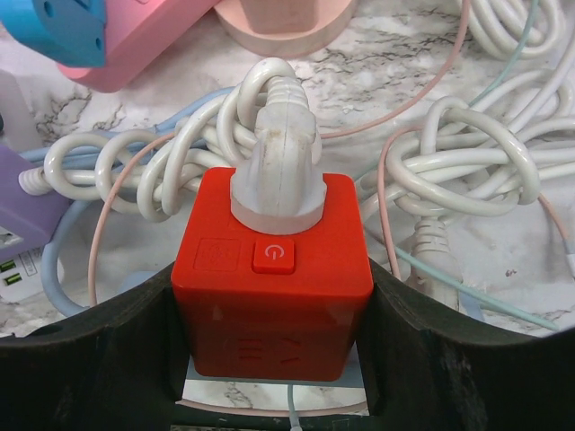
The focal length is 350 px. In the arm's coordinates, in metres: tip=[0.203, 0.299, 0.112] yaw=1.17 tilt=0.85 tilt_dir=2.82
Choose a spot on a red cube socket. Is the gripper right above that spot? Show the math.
Red cube socket: at (274, 287)
Spot straight below the gripper: (275, 263)
Gap right in the image ≈ 0.007 m
Gap up in the image ≈ 0.001 m
Image right, in the arm's axes = (cos(yaw), sin(yaw)) = (cos(1.17), sin(1.17)) = (0.390, 0.921)
Image up, in the arm's axes = (-sin(yaw), cos(yaw)) = (-0.921, 0.390)
Move = gap right × image right + gap up × image up = 0.007 × (0.390, 0.921) + 0.001 × (-0.921, 0.390) = (0.002, 0.007) m
New position = tip + move = (0.203, 0.299) + (0.002, 0.007) = (0.205, 0.306) m
Distance to move = √(0.002² + 0.007²) = 0.007 m
Lined up (within 0.02 m)? 0.007 < 0.02, so yes
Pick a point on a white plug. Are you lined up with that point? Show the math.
White plug: at (277, 171)
Spot straight below the gripper: (275, 263)
Gap right in the image ≈ 0.008 m
Gap up in the image ≈ 0.034 m
Image right, in the arm's axes = (cos(yaw), sin(yaw)) = (cos(1.17), sin(1.17)) = (0.390, 0.921)
Image up, in the arm's axes = (-sin(yaw), cos(yaw)) = (-0.921, 0.390)
Move = gap right × image right + gap up × image up = 0.008 × (0.390, 0.921) + 0.034 × (-0.921, 0.390) = (-0.028, 0.021) m
New position = tip + move = (0.203, 0.299) + (-0.028, 0.021) = (0.175, 0.320) m
Distance to move = √((-0.028)² + 0.021²) = 0.035 m
Lined up (within 0.02 m)? 0.035 ≥ 0.02, so no
